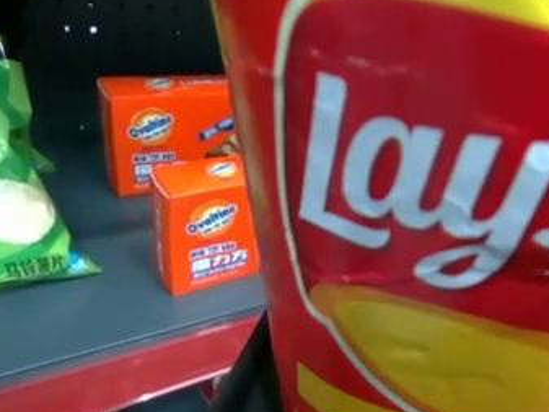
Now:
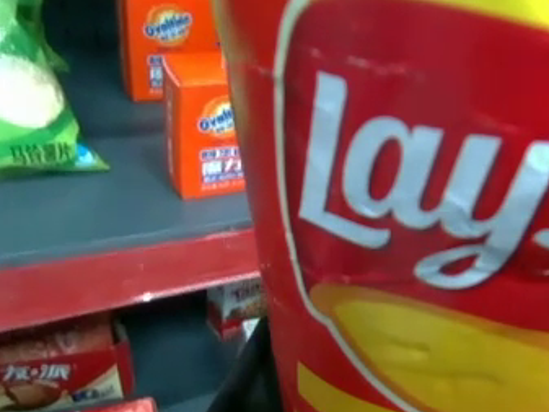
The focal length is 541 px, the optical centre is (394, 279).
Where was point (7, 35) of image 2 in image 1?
[0, 160]
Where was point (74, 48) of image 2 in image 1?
[57, 143]
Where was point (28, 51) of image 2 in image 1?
[21, 173]
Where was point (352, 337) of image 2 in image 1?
on the gripper
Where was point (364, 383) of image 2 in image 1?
on the gripper
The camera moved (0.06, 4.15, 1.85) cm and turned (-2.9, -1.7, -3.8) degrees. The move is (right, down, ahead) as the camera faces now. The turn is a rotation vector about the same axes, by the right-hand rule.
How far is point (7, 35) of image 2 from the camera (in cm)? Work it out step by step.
In image 1: (0, 160)
Lens distortion: small
Without the rotation = (0, 160) rotated by (2.9, 1.7, 3.8) degrees = (28, 108)
Shift in y = 108 - 35 = 73 px
Pixels from centre = 108 - 279 = -171 px
Depth = (focal length × move down - pixels from centre × move ahead) / shift = (541 × 4.15 - (-171) × 1.85) / 73 = (2245.15 - (-316.35)) / 73 = 2561.5 / 73 = 35.1 cm
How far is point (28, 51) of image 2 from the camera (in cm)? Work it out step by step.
In image 1: (21, 173)
Lens distortion: small
Without the rotation = (21, 173) rotated by (2.9, 1.7, 3.8) degrees = (48, 123)
Shift in y = 123 - 51 = 72 px
Pixels from centre = 123 - 279 = -156 px
Depth = (focal length × move down - pixels from centre × move ahead) / shift = (541 × 4.15 - (-156) × 1.85) / 72 = (2245.15 - (-288.6)) / 72 = 2533.75 / 72 = 35.2 cm
